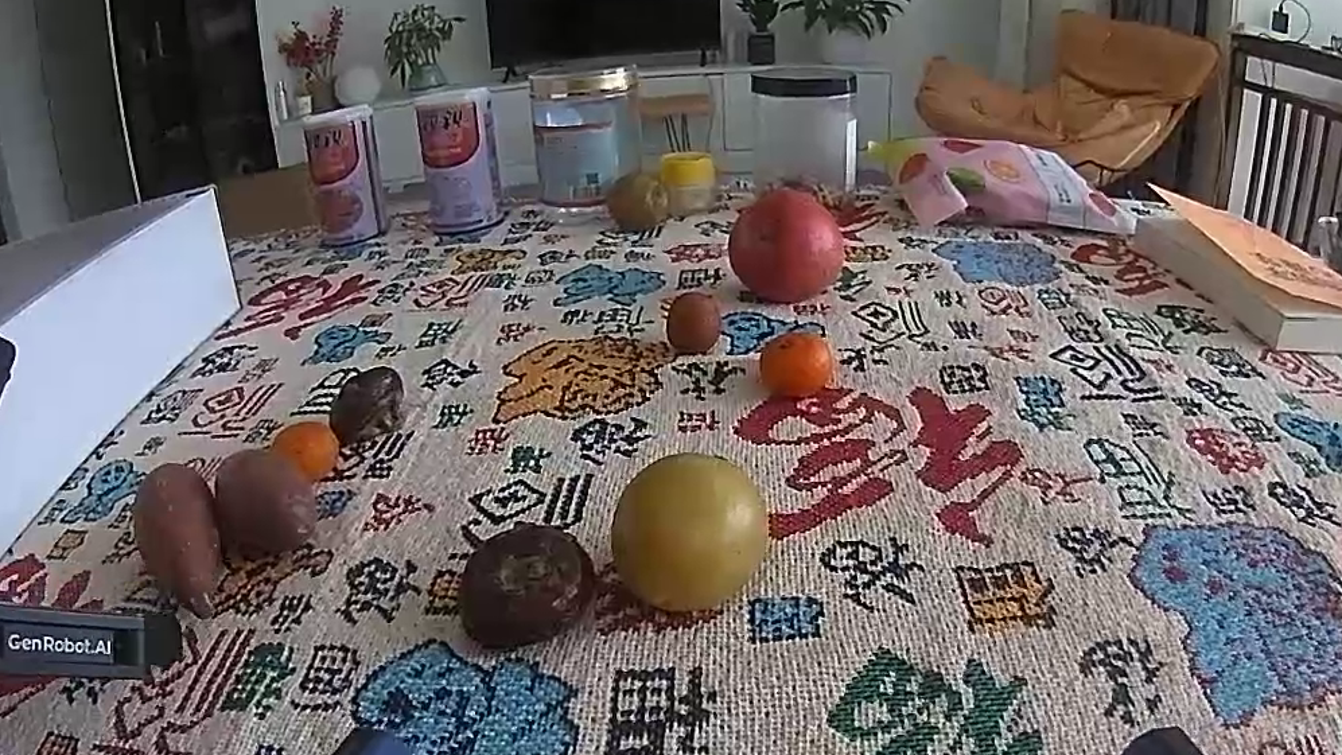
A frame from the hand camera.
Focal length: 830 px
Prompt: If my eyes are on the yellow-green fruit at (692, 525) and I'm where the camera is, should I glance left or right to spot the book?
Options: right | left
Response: right

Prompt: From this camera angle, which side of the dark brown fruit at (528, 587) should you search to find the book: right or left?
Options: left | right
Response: right

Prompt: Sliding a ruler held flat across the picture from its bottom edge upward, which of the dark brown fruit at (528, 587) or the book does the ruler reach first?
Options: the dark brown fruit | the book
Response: the dark brown fruit

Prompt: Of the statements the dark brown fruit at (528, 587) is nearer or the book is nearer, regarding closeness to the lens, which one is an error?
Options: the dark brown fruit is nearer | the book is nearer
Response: the book is nearer

